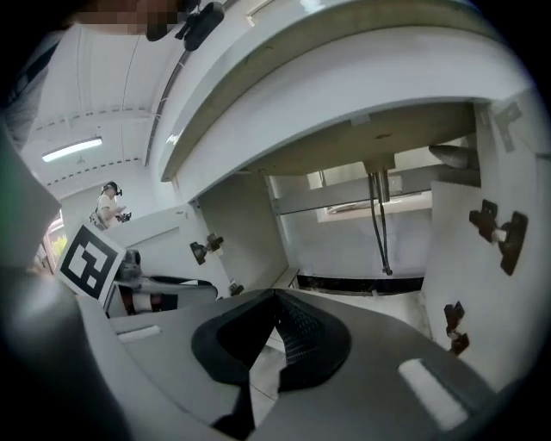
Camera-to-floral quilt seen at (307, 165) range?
not in frame
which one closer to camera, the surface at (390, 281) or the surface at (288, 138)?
the surface at (288, 138)
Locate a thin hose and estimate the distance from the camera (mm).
(384, 227), 386 millimeters
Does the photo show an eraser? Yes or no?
no
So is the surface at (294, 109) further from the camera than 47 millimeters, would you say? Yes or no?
yes
